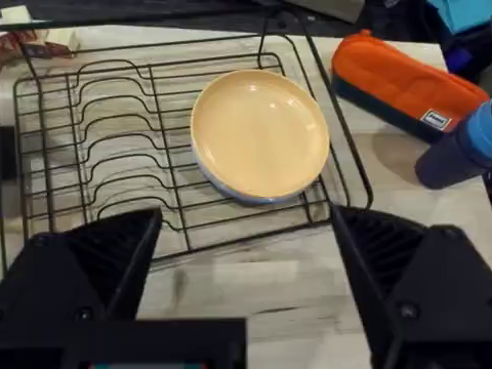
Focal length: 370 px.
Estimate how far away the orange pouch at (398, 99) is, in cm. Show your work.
True size ≈ 10.3 cm
Edge pixels: (387, 122), (419, 60)
Size in the image = sqrt((419 - 387)^2 + (122 - 60)^2) = 70 px
Distance from the camera = focal length * true size / size in the image = 370 * 10.3 / 70 = 54.4 cm
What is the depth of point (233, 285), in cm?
45.1
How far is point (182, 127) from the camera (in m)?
0.511
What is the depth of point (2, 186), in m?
0.449
